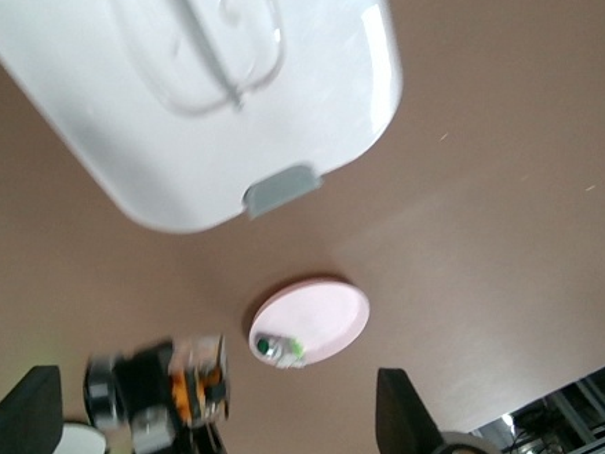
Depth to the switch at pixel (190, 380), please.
0.344 meters
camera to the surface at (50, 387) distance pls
0.140 meters
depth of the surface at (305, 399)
0.965 meters
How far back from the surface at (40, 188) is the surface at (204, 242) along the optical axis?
0.119 meters
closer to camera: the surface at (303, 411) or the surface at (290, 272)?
the surface at (290, 272)
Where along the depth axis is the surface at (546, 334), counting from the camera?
1.062 meters
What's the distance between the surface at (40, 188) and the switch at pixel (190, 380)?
0.309 meters
